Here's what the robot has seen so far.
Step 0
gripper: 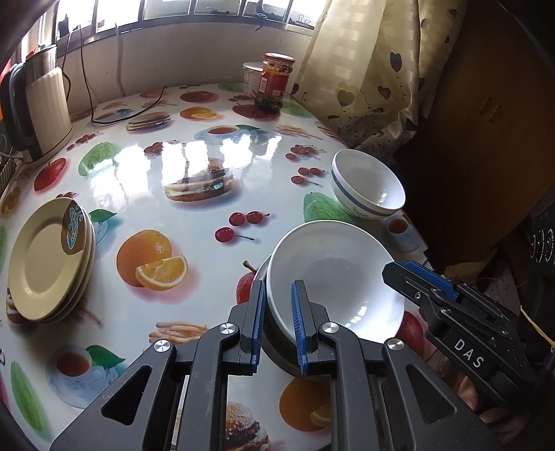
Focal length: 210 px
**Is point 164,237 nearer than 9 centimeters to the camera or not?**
no

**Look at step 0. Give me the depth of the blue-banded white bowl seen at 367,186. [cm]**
28.9

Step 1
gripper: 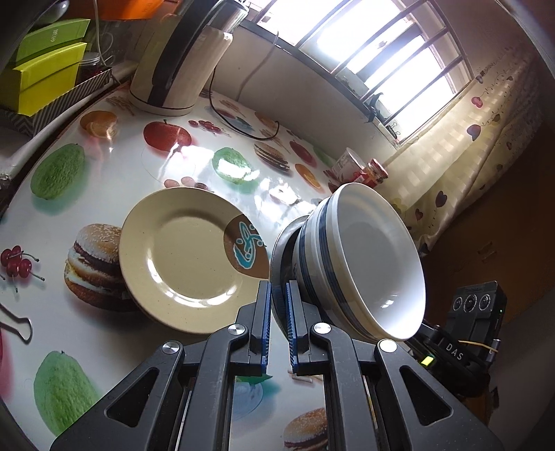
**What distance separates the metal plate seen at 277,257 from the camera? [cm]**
12.9

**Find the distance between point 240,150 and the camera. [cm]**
37.4

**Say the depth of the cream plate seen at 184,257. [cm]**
18.3

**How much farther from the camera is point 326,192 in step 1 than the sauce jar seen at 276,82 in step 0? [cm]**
14.8

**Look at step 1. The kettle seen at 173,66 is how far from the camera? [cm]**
19.0

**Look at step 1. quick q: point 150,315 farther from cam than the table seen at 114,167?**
no

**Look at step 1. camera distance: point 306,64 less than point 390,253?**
no

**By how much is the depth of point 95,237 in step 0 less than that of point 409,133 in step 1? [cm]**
49.1

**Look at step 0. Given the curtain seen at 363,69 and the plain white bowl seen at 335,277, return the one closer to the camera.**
plain white bowl

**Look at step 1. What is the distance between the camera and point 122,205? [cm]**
18.3

